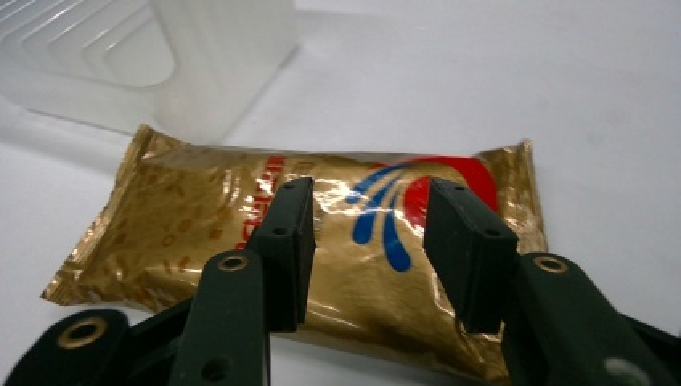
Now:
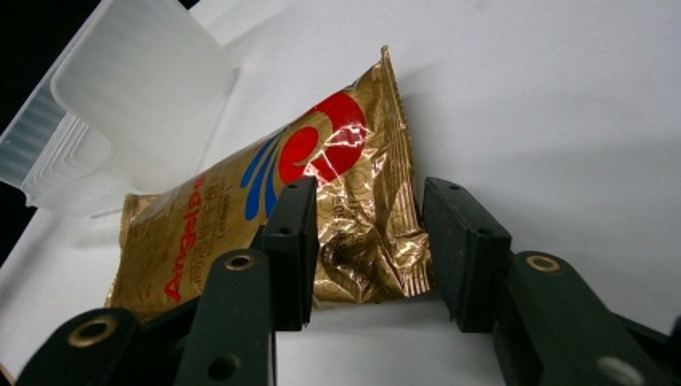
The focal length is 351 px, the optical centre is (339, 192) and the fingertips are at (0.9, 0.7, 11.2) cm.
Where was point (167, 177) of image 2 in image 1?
[197, 127]
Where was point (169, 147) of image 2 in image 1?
[215, 96]
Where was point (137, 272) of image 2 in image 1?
[158, 232]
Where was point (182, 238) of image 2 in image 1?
[242, 221]
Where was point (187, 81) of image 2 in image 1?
[258, 34]
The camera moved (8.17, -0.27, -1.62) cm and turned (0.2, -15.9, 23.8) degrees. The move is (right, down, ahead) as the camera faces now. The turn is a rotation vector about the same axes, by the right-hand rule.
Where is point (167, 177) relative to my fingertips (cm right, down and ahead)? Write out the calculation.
Match in image 1: (197, 127)
Lens distortion: small
With the camera's turn undone = (197, 127) rotated by (-0.2, 15.9, -23.8) degrees = (286, 172)
Disparity in x = 286 − 167 = 119 px
Pixels from centre = 286 − 339 = -53 px
Depth = (focal length × move right − pixels from centre × move ahead) ÷ disparity = (351 × 8.17 − (-53) × (-1.62)) ÷ 119 = (2867.67 − 85.86) ÷ 119 = 2781.81 ÷ 119 = 23.4 cm
Right of the camera = (x − centre x) × depth ÷ focal length = (167 − 339) × 23.4 ÷ 351 = -11.5 cm
Down from the camera = (y − centre y) × depth ÷ focal length = (177 − 192) × 23.4 ÷ 351 = -1.0 cm
From the fingertips = (right, down, depth) − fingertips = (-11.5, -1.0, 23.4) − (0.9, 0.7, 11.2) = (-12.4, -1.7, 12.2) cm
Between the fingers? no
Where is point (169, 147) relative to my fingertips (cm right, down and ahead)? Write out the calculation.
Match in image 1: (215, 96)
Lens distortion: small
With the camera's turn undone = (215, 96) rotated by (-0.2, 15.9, -23.8) degrees = (289, 139)
Disparity in x = 289 − 169 = 120 px
Pixels from centre = 289 − 339 = -50 px
Depth = (focal length × move right − pixels from centre × move ahead) ÷ disparity = (351 × 8.17 − (-50) × (-1.62)) ÷ 120 = (2867.67 − 81) ÷ 120 = 2786.67 ÷ 120 = 23.2 cm
Right of the camera ≈ -11.4 cm
Down from the camera ≈ -3.0 cm
From the fingertips = (right, down, depth) − fingertips = (-11.4, -3.0, 23.2) − (0.9, 0.7, 11.2) = (-12.3, -3.7, 12.0) cm
Between the fingers? no
